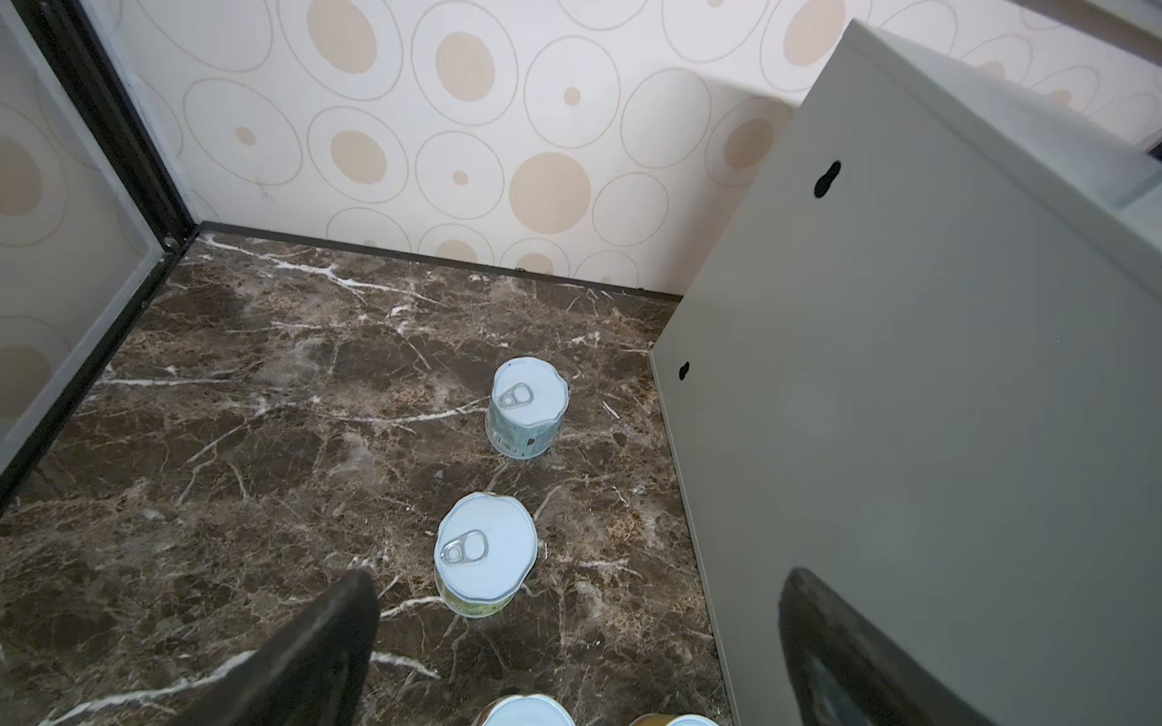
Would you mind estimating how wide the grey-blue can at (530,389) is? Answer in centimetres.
~6.9 cm
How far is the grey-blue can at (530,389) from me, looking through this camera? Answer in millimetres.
~390 mm
